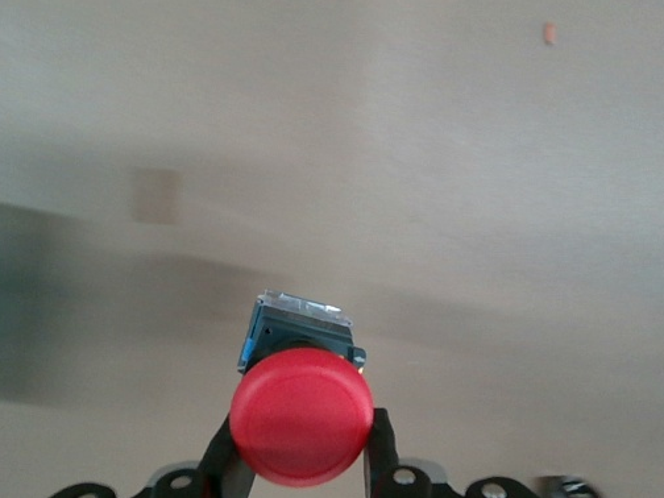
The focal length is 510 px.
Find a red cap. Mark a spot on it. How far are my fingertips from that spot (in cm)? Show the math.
Where the fingertips would meet: at (308, 438), depth: about 16.4 cm
Red cap: at (302, 407), depth: about 13.4 cm
Ahead = object depth - fingertip depth = 13.4 - 16.4 = -3.0 cm
Right of the fingertips: about 0.0 cm
Down from the fingertips: about -1.9 cm
Total distance = sqrt(ahead^2 + right^2 + down^2) = sqrt((-3.0)^2 + 0.0^2 + (-1.9)^2) = 3.6 cm
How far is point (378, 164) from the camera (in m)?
0.279
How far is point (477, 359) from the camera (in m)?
0.303
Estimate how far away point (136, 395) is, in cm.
29.0
